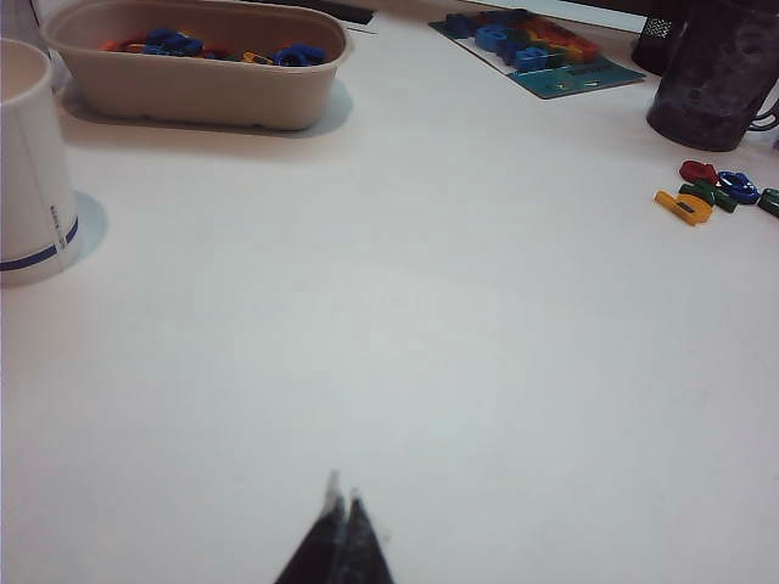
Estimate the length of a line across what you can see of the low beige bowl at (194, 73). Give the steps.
Actual size ≈ 15.9 cm
Opposite edges: (53, 50), (336, 71)
Size in the image = √((336 - 53)² + (71 - 50)²) = 284 px
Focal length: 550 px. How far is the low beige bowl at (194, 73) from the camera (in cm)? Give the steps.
Distance from the camera = focal length × actual size / size in the image = 550 × 15.9 / 284 = 30.8 cm
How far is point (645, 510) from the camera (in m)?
0.200
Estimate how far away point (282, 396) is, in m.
0.218
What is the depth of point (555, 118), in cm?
43.0
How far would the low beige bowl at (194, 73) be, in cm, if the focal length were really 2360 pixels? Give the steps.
Distance from the camera = focal length × actual size / size in the image = 2360 × 15.9 / 284 = 132.1 cm
